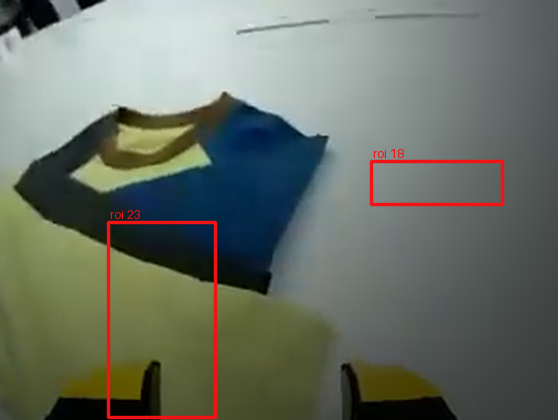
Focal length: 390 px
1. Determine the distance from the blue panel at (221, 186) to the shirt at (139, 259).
around 6.7 cm
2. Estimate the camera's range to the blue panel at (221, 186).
around 23.6 cm
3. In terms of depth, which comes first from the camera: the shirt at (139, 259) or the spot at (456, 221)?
the spot at (456, 221)
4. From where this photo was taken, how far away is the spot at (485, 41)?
around 29.1 cm
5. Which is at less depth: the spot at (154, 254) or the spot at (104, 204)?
the spot at (154, 254)
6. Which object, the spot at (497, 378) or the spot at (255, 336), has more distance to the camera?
the spot at (255, 336)
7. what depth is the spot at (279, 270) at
around 19.5 cm
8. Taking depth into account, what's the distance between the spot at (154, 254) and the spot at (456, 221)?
around 16.5 cm
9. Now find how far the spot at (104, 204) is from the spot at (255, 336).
around 16.9 cm
